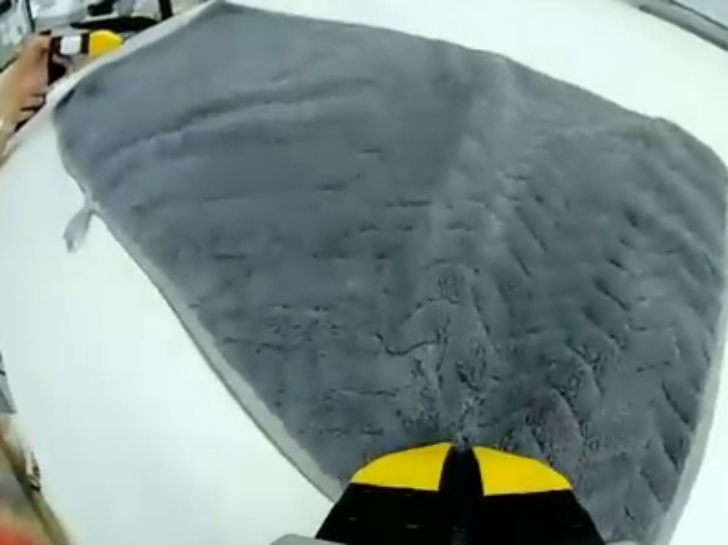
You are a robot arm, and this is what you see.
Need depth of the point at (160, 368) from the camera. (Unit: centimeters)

15.0 cm

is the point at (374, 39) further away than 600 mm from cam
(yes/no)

No

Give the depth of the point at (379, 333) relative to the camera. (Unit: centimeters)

14.5 cm

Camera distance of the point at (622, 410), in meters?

0.110 m

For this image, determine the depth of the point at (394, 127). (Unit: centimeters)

22.7 cm

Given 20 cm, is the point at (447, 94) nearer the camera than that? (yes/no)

No

